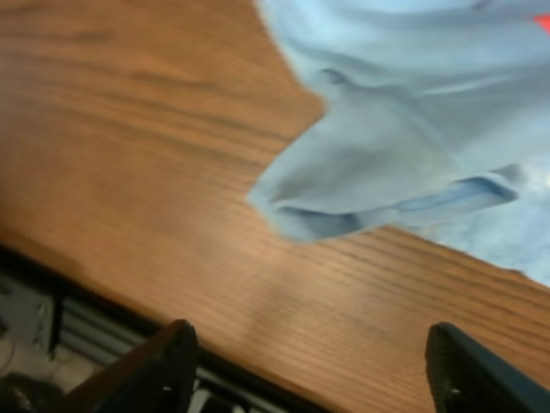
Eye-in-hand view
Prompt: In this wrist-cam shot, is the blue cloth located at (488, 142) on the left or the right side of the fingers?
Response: Right.

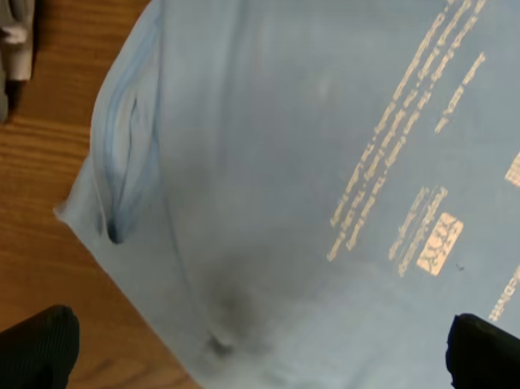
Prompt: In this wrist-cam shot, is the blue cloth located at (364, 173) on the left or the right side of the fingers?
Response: Right.

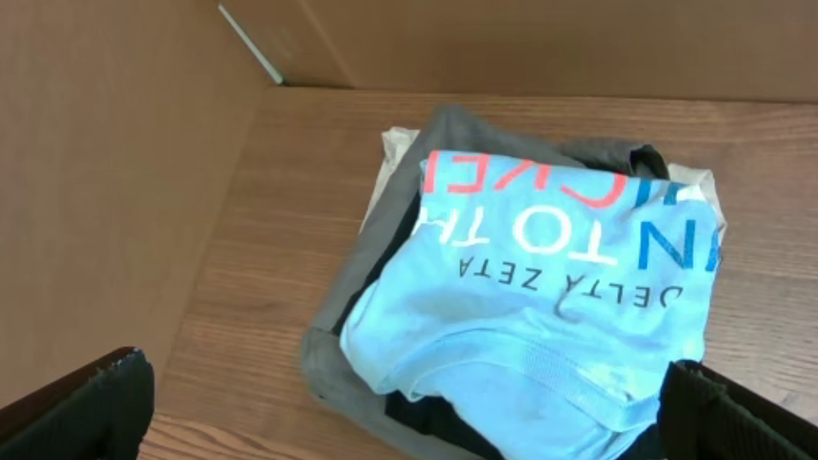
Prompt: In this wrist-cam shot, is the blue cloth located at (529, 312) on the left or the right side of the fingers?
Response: Right.

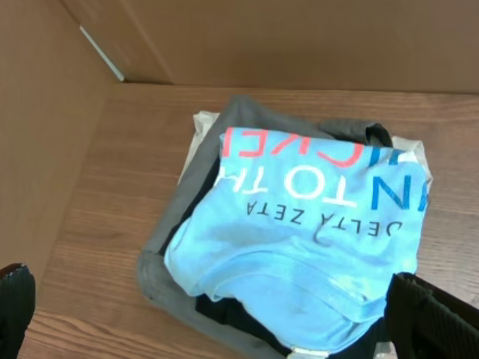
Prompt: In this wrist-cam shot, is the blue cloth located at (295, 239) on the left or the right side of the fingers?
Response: Right.

